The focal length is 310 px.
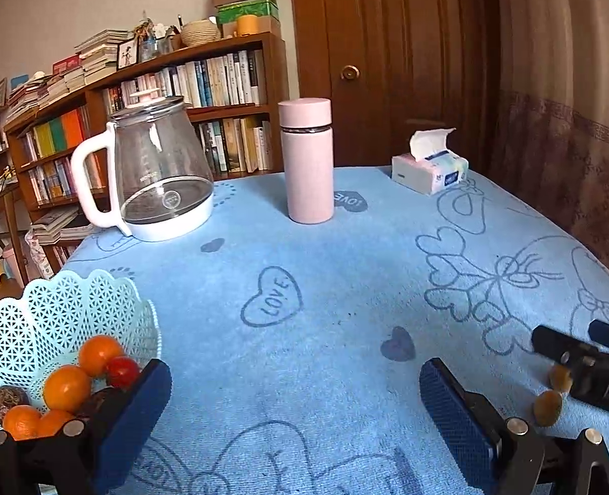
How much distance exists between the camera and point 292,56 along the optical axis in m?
1.075

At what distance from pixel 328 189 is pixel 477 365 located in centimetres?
27.9

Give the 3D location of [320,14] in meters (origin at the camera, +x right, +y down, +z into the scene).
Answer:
(0.073, -0.914, 0.963)

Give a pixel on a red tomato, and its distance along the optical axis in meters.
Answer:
[123,370], 0.182 meters

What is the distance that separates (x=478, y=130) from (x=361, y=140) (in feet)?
1.674

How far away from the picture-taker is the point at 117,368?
0.182 metres

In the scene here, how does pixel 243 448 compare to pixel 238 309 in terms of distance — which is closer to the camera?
pixel 243 448

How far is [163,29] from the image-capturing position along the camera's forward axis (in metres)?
0.896

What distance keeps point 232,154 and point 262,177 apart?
0.653 m

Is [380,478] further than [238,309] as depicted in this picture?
No

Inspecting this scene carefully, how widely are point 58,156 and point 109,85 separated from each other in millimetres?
526

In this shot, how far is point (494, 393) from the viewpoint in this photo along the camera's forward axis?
0.187 meters

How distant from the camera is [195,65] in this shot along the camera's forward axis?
0.975m

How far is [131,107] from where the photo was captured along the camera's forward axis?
33.5 cm

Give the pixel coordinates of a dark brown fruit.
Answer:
(8, 397)

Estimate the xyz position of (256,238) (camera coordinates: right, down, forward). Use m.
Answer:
(-0.059, -0.012, 0.383)

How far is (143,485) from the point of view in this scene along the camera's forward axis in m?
0.133

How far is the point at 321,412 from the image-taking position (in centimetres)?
19.0

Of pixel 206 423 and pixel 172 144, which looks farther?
pixel 172 144
